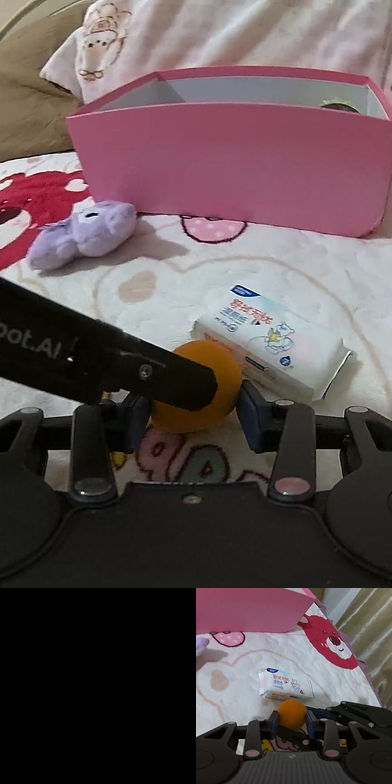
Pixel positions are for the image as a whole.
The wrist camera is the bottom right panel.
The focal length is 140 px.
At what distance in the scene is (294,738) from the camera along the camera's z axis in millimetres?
135

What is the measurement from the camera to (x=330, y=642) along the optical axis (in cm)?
37.7

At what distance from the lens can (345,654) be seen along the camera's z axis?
39.4cm

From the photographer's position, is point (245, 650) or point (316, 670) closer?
point (245, 650)

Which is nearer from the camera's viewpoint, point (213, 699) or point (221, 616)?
point (213, 699)

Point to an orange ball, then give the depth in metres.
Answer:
(292, 715), 0.156 metres

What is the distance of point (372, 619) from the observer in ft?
2.028

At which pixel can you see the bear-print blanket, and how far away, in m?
(235,683), 0.188 m

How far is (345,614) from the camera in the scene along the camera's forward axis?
0.690 m

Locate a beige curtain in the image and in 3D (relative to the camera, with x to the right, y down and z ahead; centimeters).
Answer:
[389,624], at (52.4, -33.5, 55.5)

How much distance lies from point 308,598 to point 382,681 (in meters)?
0.653

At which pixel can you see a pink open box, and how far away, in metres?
(226,610), 0.178 metres

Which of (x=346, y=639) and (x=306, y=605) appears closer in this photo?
(x=306, y=605)

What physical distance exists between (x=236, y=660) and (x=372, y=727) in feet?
0.719

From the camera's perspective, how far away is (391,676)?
60.6 centimetres

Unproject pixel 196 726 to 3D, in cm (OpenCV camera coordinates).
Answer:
(-12.0, 4.9, 13.1)

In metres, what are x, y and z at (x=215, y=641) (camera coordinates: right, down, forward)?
(-0.135, -0.077, 0.201)

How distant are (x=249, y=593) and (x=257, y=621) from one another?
0.068 m

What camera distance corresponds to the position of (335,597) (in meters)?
0.819

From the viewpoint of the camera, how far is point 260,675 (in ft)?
0.699

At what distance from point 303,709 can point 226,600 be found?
0.641 feet
